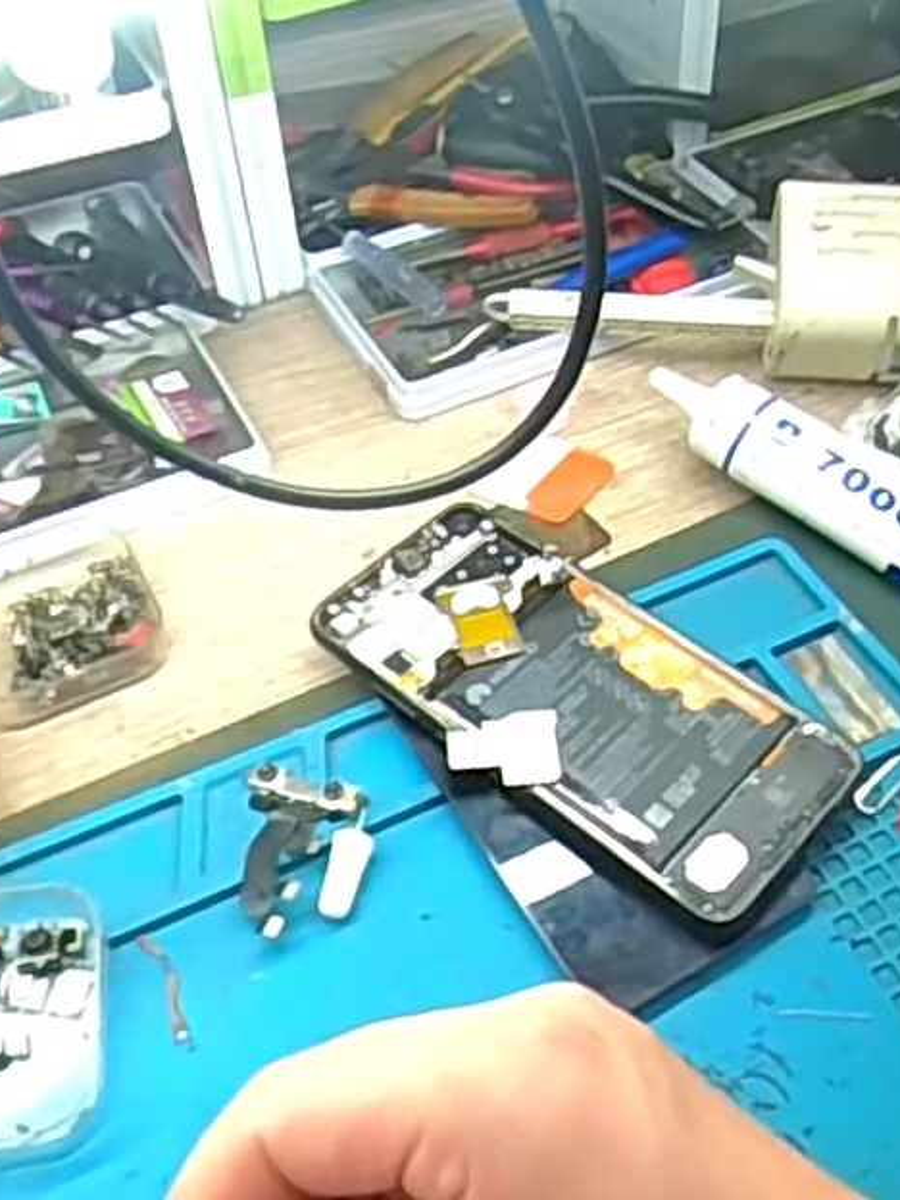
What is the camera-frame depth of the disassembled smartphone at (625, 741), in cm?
37.6
